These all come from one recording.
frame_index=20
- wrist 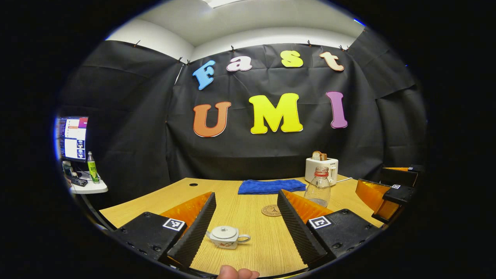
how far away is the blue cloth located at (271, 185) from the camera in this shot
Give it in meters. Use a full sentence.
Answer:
Measured from the camera, the blue cloth located at (271, 185) is 0.577 m away.
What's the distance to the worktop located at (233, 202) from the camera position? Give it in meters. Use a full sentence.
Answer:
From the lens, the worktop located at (233, 202) is about 0.457 m away.
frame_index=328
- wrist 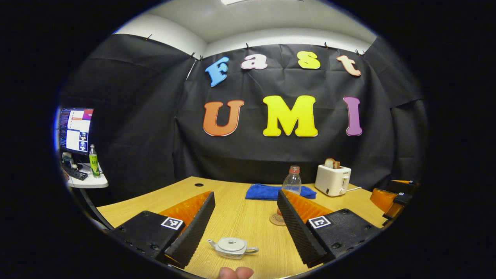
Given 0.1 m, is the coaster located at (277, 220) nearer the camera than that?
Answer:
no
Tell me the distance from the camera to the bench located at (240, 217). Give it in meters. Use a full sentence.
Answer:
Relative to the camera, the bench located at (240, 217) sits at a depth of 0.353 m.
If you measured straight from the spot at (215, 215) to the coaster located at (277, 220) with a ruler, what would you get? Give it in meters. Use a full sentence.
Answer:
Taking depth into account, the spot at (215, 215) and the coaster located at (277, 220) are 0.215 m apart.
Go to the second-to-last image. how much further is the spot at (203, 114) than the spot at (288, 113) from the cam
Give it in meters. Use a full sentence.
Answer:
From the camera, the spot at (203, 114) is more distant than the spot at (288, 113) by 0.130 m.
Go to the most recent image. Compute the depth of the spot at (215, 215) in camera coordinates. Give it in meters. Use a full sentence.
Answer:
The camera is separated from the spot at (215, 215) by 0.348 m.
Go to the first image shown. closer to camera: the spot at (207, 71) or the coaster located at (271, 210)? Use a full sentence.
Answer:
Of the spot at (207, 71) and the coaster located at (271, 210), nearest the camera position is the coaster located at (271, 210).
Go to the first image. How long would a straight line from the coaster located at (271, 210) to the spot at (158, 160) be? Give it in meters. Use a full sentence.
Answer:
Between the coaster located at (271, 210) and the spot at (158, 160), the distance is 0.915 m.
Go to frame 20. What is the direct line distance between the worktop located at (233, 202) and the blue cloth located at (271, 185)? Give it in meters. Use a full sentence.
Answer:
The straight-line distance between the worktop located at (233, 202) and the blue cloth located at (271, 185) is 0.216 m.
